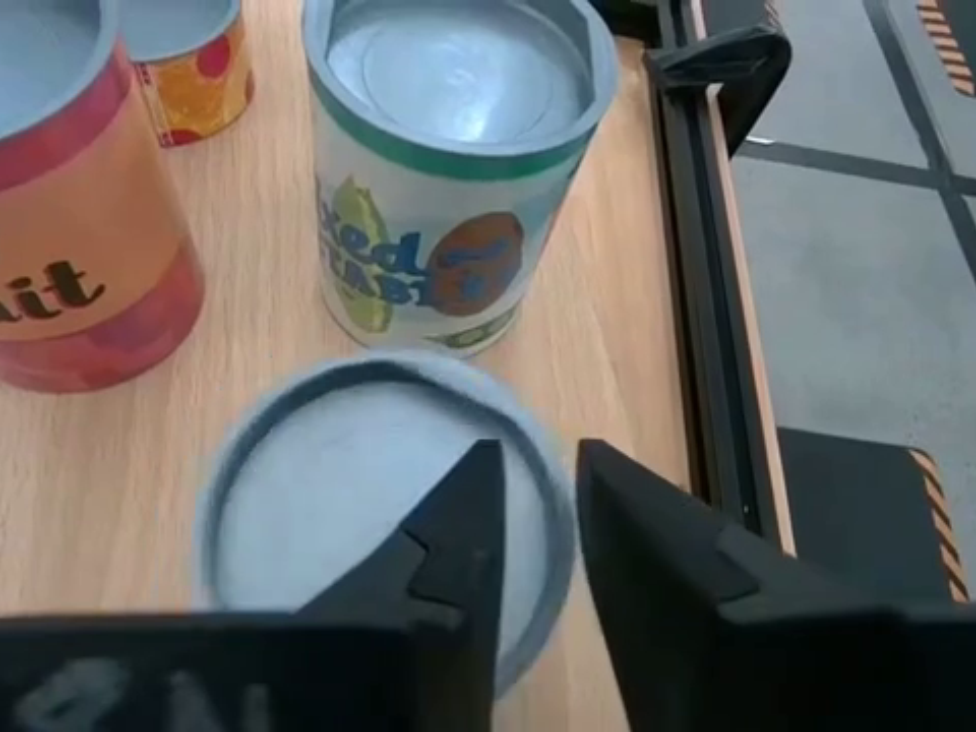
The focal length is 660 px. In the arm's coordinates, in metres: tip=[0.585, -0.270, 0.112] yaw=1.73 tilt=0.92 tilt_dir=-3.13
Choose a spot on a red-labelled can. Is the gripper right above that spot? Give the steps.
Red-labelled can: at (17, 224)
Where the gripper would land: (540, 482)
Offset right in the image ≈ -0.095 m
Offset up in the image ≈ 0.041 m
Image right, in the arm's axes = (cos(yaw), sin(yaw)) = (cos(1.73), sin(1.73)) = (-0.159, 0.987)
Image up, in the arm's axes = (-sin(yaw), cos(yaw)) = (-0.987, -0.159)
Move = offset right * image right + offset up * image up = -0.095 * (-0.159, 0.987) + 0.041 * (-0.987, -0.159) = (-0.025, -0.100) m
Target = tip + move = (0.585, -0.270) + (-0.025, -0.100) = (0.560, -0.370) m
Length of the move = sqrt((-0.025)^2 + (-0.100)^2) = 0.103 m
Lined up (within 0.02 m)? 0.103 >= 0.02, so no
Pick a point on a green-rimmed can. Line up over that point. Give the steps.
Green-rimmed can: at (442, 165)
Where the gripper would land: (540, 482)
Offset right in the image ≈ -0.021 m
Offset up in the image ≈ 0.051 m
Image right, in the arm's axes = (cos(yaw), sin(yaw)) = (cos(1.73), sin(1.73)) = (-0.159, 0.987)
Image up, in the arm's axes = (-sin(yaw), cos(yaw)) = (-0.987, -0.159)
Move = offset right * image right + offset up * image up = -0.021 * (-0.159, 0.987) + 0.051 * (-0.987, -0.159) = (-0.047, -0.029) m
Target = tip + move = (0.585, -0.270) + (-0.047, -0.029) = (0.538, -0.299) m
Length of the move = sqrt((-0.047)^2 + (-0.029)^2) = 0.055 m
Already lined up (within 0.02 m)? 0.055 >= 0.02, so no
